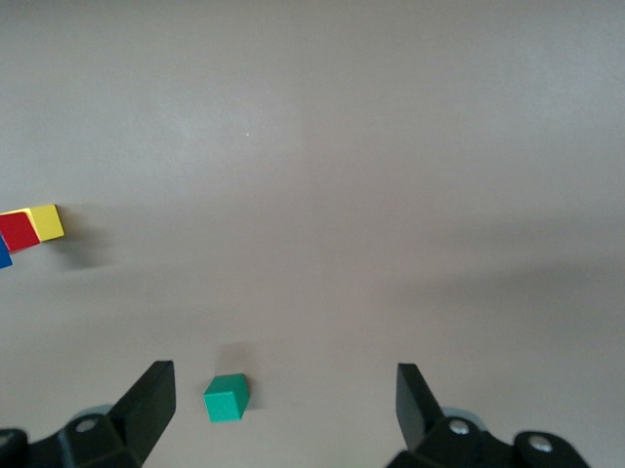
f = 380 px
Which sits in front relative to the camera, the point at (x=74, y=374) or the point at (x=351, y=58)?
point at (x=351, y=58)
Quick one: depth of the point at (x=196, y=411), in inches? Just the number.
24.4
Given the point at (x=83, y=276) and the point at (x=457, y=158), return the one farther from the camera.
point at (x=83, y=276)
